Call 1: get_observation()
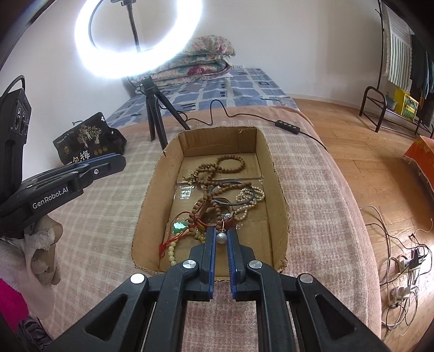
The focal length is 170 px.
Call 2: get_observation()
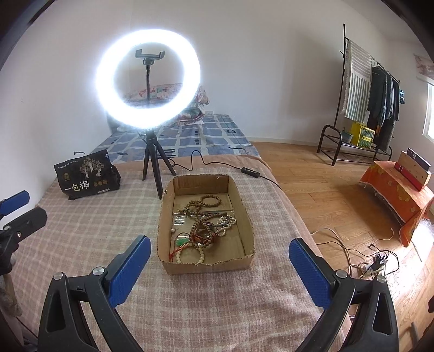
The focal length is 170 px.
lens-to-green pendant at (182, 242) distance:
34 cm
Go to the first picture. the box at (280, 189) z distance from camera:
20 cm
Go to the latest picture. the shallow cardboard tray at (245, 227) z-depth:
34 cm
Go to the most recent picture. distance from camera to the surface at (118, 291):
6 cm
